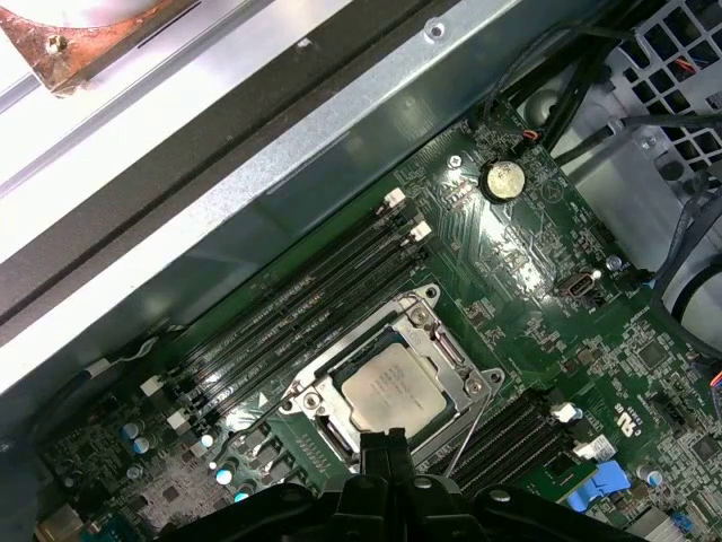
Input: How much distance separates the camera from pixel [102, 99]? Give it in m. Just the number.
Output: 0.249
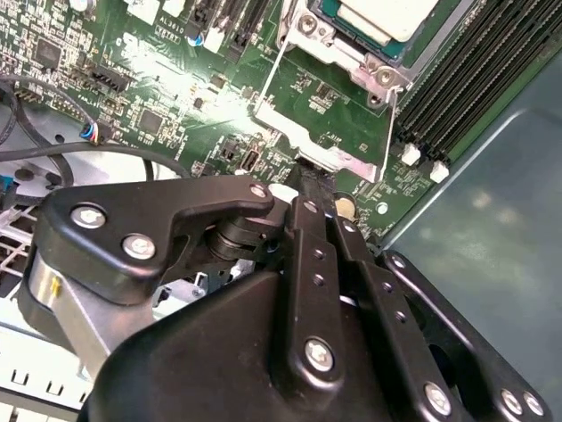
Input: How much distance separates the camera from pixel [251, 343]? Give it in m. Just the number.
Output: 0.066
